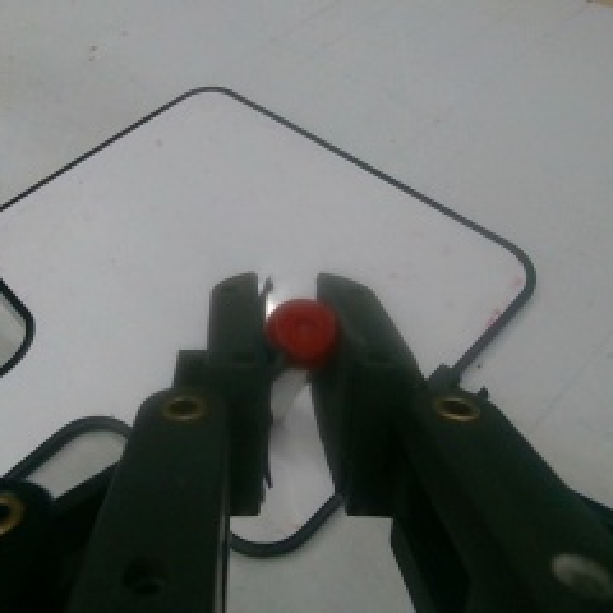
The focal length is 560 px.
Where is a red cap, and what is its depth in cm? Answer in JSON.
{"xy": [300, 325], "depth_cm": 9.0}
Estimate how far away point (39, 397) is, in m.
0.204
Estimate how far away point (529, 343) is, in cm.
20.3
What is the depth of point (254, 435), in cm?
8.0
